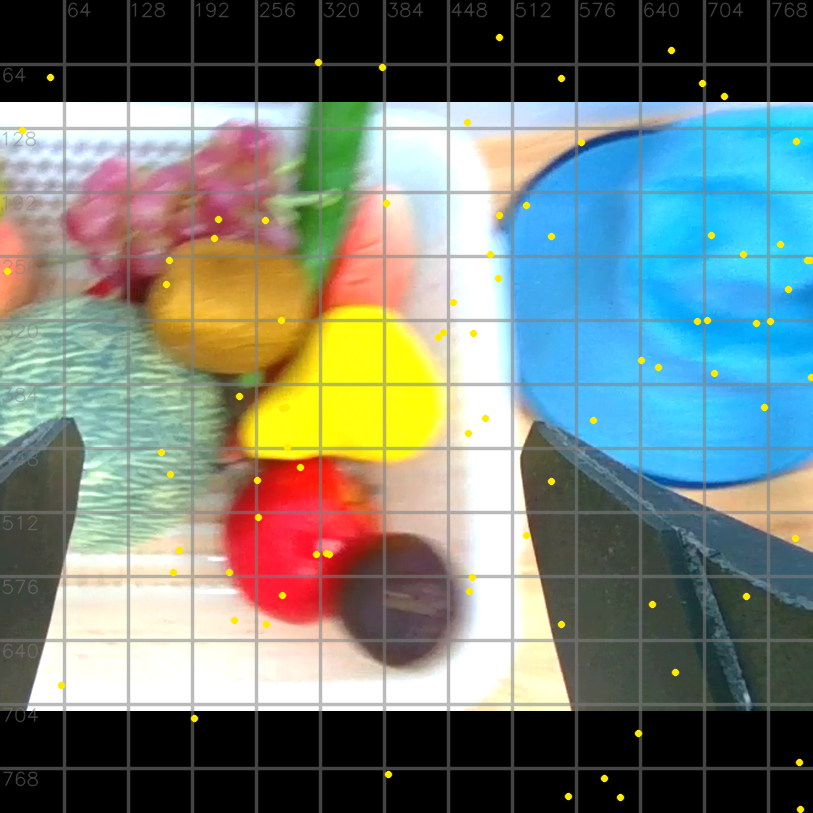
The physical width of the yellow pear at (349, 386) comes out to 7.0 cm.
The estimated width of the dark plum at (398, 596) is 4.9 cm.
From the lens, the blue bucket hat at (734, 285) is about 35.5 cm away.
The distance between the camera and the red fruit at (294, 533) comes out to 34.5 cm.
